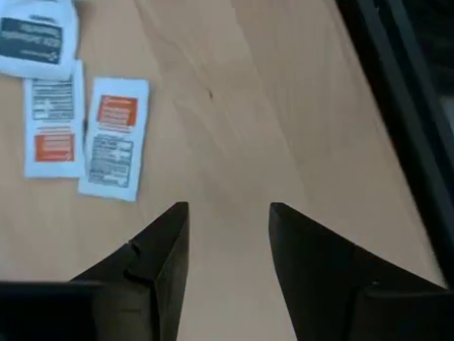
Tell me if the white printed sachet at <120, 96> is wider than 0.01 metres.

yep

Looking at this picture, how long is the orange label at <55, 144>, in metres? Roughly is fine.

Roughly 0.02 metres at its longest.

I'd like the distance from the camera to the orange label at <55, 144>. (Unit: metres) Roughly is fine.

Estimated at 0.16 metres.

